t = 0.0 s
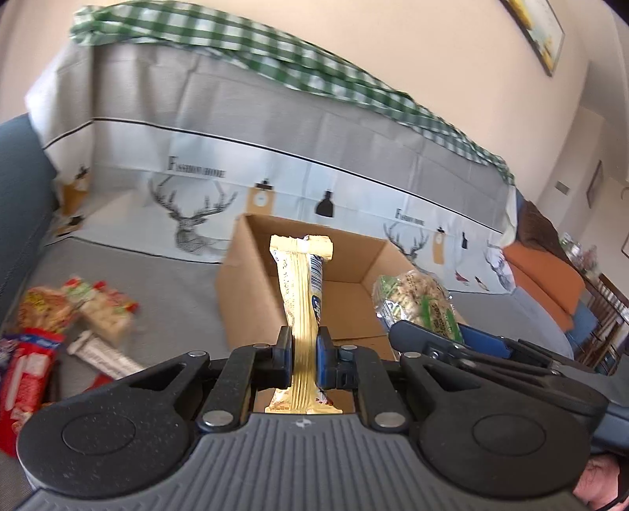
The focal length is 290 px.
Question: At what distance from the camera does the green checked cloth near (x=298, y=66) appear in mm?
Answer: 539

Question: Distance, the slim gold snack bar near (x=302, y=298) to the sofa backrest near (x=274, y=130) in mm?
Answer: 546

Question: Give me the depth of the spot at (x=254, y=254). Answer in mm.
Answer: 312

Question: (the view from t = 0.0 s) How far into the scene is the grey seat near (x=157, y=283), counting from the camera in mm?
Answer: 386

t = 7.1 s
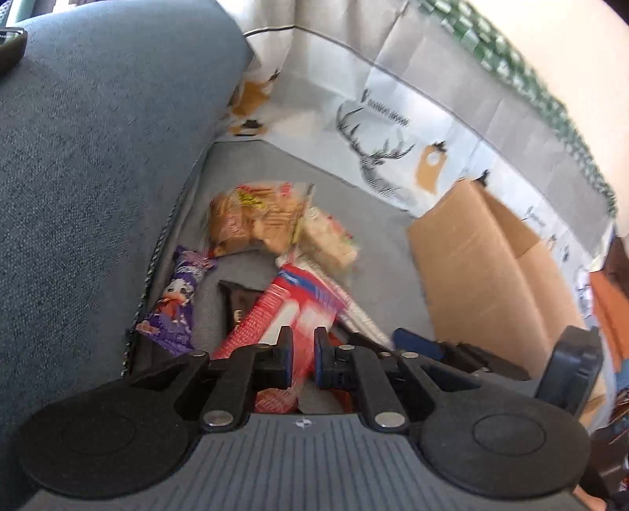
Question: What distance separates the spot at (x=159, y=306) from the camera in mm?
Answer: 163

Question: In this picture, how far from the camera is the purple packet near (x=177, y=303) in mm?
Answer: 171

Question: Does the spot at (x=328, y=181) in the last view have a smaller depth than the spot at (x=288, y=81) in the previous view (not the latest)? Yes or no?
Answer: yes

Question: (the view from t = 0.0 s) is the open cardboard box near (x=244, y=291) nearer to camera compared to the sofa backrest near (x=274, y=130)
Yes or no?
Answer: yes

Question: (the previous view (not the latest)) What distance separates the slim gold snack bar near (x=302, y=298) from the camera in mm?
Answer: 150

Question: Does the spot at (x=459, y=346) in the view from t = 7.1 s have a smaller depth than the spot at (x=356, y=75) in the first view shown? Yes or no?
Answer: yes

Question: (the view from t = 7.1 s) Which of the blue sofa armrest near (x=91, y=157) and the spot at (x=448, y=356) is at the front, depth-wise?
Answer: blue sofa armrest near (x=91, y=157)

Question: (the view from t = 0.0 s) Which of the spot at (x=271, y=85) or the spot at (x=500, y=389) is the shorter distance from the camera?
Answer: spot at (x=500, y=389)

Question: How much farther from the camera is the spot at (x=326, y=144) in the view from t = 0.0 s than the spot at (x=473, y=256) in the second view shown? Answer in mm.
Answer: 360

